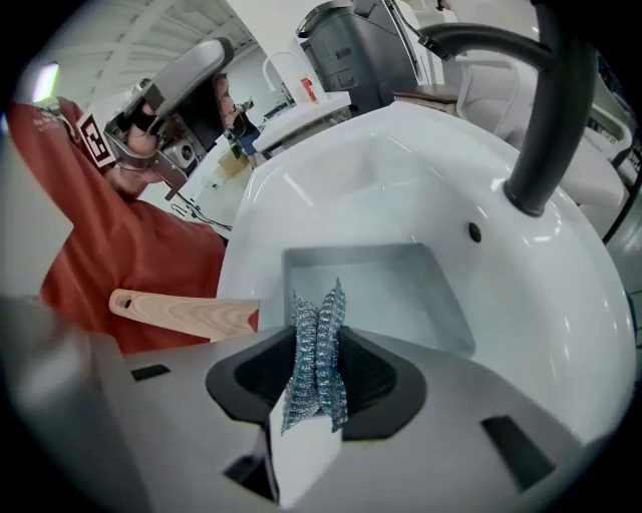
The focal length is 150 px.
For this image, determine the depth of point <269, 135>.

Estimated at 54.3 cm.

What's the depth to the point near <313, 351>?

Estimated at 8.2 cm.

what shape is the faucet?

It's a thick tube that bends over in a curved hook.

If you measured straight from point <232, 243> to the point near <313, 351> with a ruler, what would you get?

approx 18.8 cm

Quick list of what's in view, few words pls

sink, faucet, grey basin, wooden handle, person, gripper

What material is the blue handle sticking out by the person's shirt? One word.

Wood-coloured

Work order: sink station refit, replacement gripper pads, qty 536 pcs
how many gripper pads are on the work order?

The work order lists 536 pcs.

